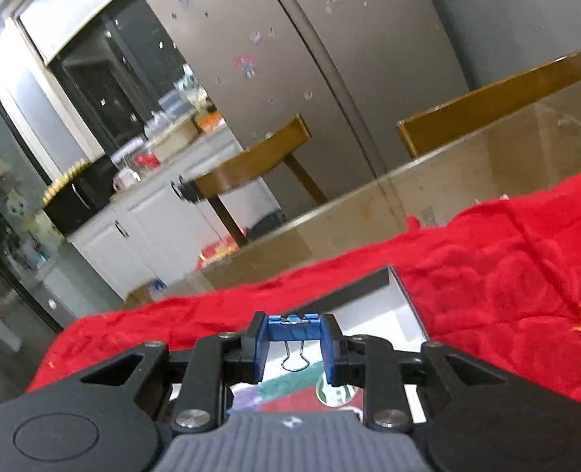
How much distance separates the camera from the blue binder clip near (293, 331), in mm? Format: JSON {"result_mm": 132}
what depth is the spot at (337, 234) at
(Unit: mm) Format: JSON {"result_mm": 383}
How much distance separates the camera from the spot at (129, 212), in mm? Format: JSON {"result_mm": 1773}
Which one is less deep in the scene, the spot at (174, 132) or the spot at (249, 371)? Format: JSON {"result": "spot at (249, 371)"}
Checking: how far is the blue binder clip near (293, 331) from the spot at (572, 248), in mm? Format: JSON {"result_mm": 195}
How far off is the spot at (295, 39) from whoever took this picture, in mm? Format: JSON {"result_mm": 1059}
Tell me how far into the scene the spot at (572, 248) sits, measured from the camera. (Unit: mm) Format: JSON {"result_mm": 169}
